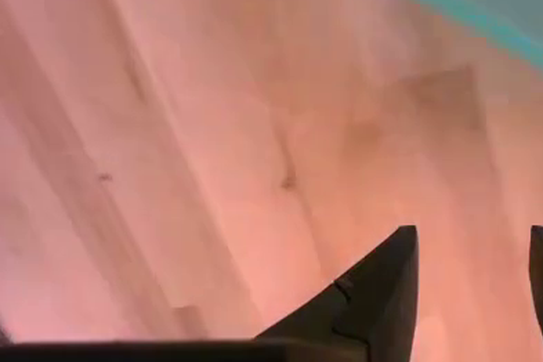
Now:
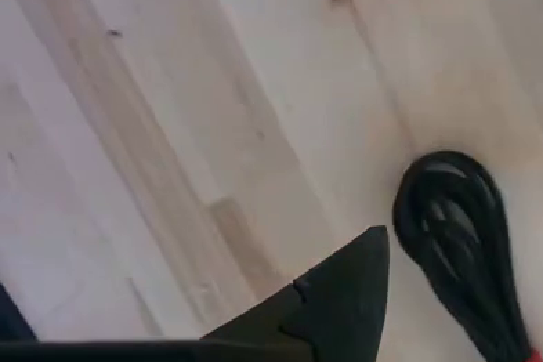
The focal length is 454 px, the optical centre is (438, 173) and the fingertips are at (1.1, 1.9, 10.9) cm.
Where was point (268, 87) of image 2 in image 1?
[227, 237]
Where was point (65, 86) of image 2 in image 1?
[62, 207]
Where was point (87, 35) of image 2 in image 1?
[81, 174]
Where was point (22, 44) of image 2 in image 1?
[28, 172]
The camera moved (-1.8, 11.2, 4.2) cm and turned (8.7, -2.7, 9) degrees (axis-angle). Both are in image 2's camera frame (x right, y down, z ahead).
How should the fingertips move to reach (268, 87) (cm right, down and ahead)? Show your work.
Same point in image 1: (227, 237)
Lens distortion: small
Corrected for the turn = (227, 237) rotated by (-8.7, 2.7, -9) degrees = (263, 339)
Shift in y = 339 - 87 = 252 px
Pixels from centre = 339 - 173 = 166 px
Depth = (focal length × move down - pixels from centre × move ahead) / shift = (454 × 11.2 - 166 × 4.2) / 252 = (5084.8 - 697.2) / 252 = 4387.6 / 252 = 17.4 cm
Right of the camera = (x - centre x) × depth / focal length = (268 - 438) × 17.4 / 454 = -6.5 cm
Down from the camera = (y - centre y) × depth / focal length = (87 - 173) × 17.4 / 454 = -3.3 cm
Offset = (right, down, depth) - fingertips = (-6.5, -3.3, 17.4) - (1.1, 1.9, 10.9) = (-7.6, -5.2, 6.5) cm
Would the fingertips close on that exact spot? no
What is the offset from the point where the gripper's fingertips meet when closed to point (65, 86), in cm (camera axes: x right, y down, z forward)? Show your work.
Same point in image 1: (62, 207)
Lens distortion: small
Corrected for the turn = (62, 207) rotated by (-8.7, 2.7, -9) degrees = (100, 332)
Shift in y = 332 - 86 = 246 px
Pixels from centre = 332 - 173 = 159 px
Depth = (focal length × move down - pixels from centre × move ahead) / shift = (454 × 11.2 - 159 × 4.2) / 246 = (5084.8 - 667.8) / 246 = 4417 / 246 = 18.0 cm
Right of the camera ≈ -15.0 cm
Down from the camera ≈ -3.5 cm
Offset = (right, down, depth) - fingertips = (-15.0, -3.5, 18.0) - (1.1, 1.9, 10.9) = (-16.1, -5.4, 7.1) cm
Would the fingertips close on that exact spot? no
